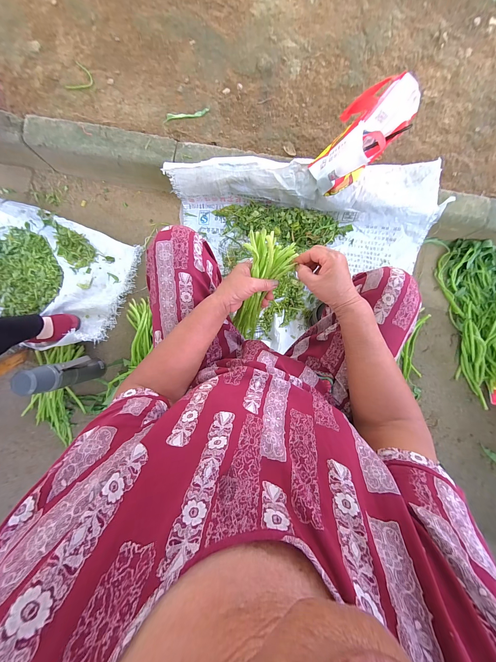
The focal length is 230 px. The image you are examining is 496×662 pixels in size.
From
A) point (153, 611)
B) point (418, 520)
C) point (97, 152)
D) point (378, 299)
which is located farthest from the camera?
point (97, 152)

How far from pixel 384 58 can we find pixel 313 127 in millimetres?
351

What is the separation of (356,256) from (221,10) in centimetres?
98.7

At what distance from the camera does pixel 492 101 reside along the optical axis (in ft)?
2.663

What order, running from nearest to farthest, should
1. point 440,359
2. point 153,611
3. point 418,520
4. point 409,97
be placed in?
1. point 153,611
2. point 418,520
3. point 409,97
4. point 440,359

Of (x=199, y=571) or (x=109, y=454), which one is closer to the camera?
(x=199, y=571)

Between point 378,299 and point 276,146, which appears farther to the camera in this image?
point 276,146

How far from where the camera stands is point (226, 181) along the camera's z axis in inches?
30.15

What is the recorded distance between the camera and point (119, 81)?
2.674 ft

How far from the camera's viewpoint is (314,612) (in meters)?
0.084

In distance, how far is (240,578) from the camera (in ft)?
0.488

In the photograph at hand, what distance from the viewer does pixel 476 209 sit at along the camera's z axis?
2.443 feet

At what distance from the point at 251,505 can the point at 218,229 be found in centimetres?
87.3

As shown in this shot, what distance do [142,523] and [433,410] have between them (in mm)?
1038

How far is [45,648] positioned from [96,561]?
0.112ft

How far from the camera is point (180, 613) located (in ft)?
0.430

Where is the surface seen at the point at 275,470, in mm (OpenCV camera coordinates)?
(27, 139, 231)

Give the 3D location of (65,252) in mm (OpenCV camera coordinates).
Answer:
(-692, -295, 882)

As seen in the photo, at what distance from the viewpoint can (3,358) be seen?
82.0 centimetres

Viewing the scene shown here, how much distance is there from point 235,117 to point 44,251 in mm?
849

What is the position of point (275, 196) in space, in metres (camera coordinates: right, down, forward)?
(0.093, -0.460, 0.799)

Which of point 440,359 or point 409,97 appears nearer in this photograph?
point 409,97

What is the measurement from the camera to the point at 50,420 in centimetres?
86.0
